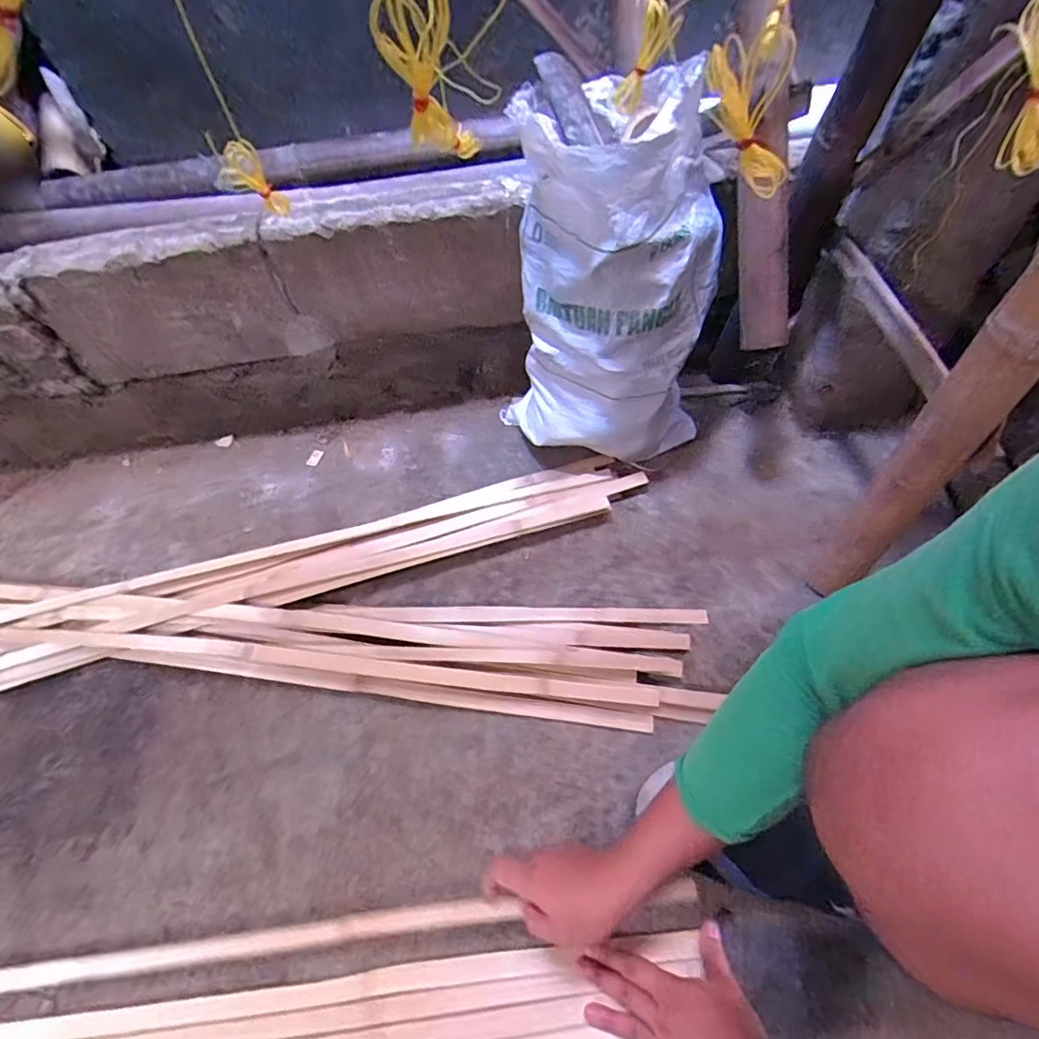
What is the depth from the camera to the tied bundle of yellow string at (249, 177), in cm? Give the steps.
Edge pixels: (219, 164), (289, 200)
Actual size across the line of sight ≈ 7.4 cm
Size in the image = √((289 − 219)² + (200 − 164)²) = 79 px
Focal length ≈ 540 px
Depth = focal length × actual size / size in the image = 540 × 7.4 / 79 = 50.6 cm
